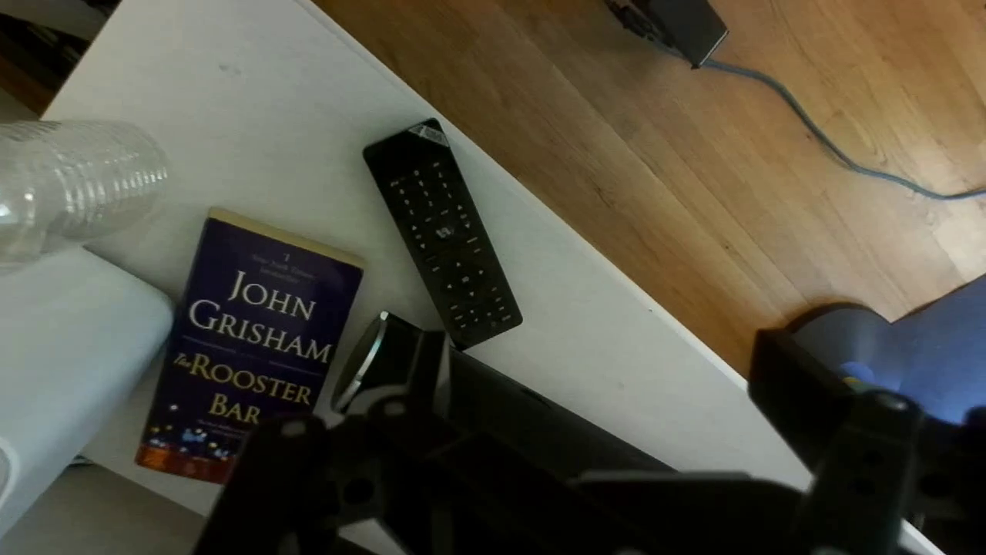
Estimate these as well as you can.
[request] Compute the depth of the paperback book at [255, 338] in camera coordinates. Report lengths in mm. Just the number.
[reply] 386
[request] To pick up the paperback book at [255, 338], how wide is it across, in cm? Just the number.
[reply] 10.5
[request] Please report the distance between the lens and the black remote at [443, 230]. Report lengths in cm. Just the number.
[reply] 38.9
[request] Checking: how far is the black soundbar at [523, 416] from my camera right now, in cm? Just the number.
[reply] 41.6
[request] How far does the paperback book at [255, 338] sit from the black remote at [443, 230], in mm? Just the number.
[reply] 148
